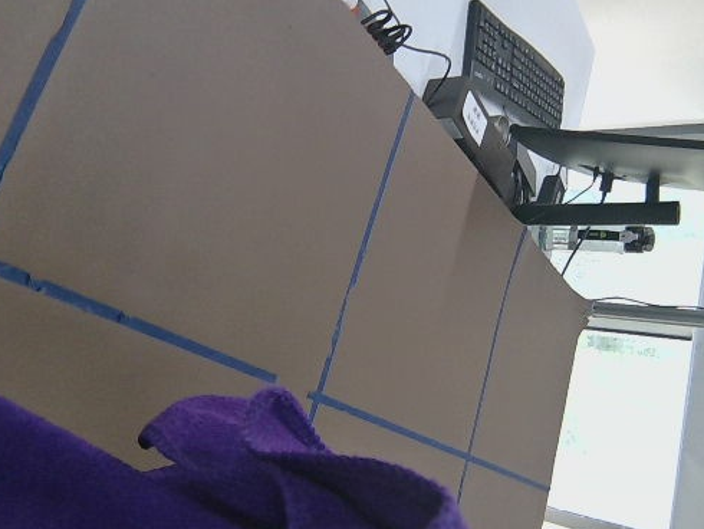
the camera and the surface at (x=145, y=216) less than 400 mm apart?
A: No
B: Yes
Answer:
A: No
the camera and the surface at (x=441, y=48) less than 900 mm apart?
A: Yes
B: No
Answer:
B: No
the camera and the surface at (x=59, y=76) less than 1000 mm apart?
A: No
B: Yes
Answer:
B: Yes
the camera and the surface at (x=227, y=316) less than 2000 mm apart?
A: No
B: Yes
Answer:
B: Yes
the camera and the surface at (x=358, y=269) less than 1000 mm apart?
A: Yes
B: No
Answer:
A: Yes
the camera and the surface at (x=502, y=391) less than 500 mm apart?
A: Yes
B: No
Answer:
B: No
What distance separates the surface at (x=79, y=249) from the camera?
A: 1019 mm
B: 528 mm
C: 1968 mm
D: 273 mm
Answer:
B: 528 mm
